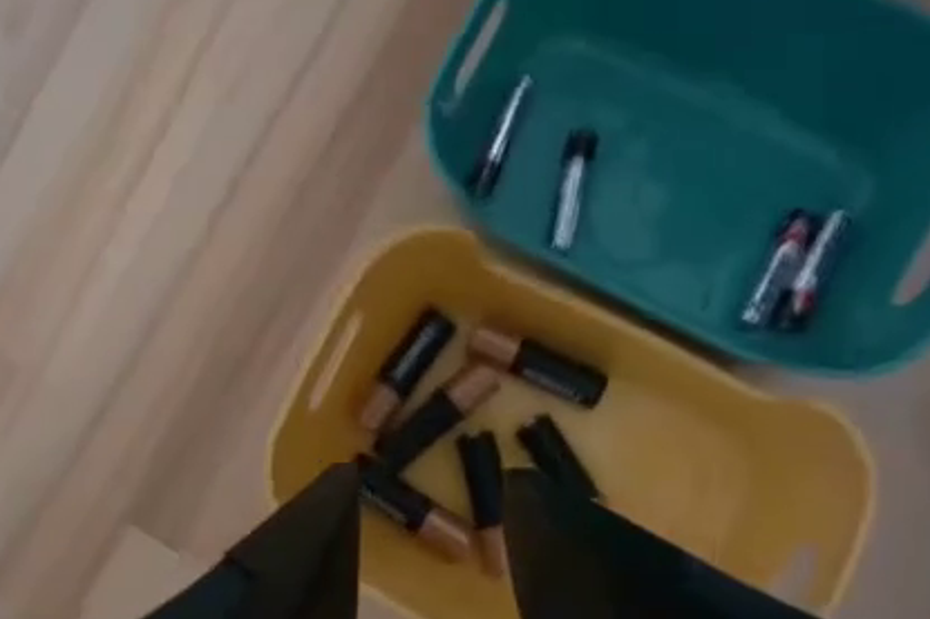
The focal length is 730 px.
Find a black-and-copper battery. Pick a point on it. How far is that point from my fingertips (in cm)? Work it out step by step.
Where the fingertips would meet: at (430, 498), depth ≈ 11.0 cm
Black-and-copper battery: at (414, 354), depth ≈ 24.9 cm
Ahead = object depth - fingertip depth = 24.9 - 11.0 = 13.9 cm
Right of the fingertips ≈ 0.8 cm
Down from the fingertips ≈ -2.5 cm
Straight-line distance = √(ahead² + right² + down²) = √(13.9² + 0.8² + (-2.5)²) = 14.1 cm
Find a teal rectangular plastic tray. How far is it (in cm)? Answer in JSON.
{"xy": [776, 94], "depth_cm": 24.6}
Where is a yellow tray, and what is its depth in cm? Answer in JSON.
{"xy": [732, 465], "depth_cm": 24.3}
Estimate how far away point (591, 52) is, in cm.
26.4
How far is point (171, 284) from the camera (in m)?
0.276
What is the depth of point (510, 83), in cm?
26.4
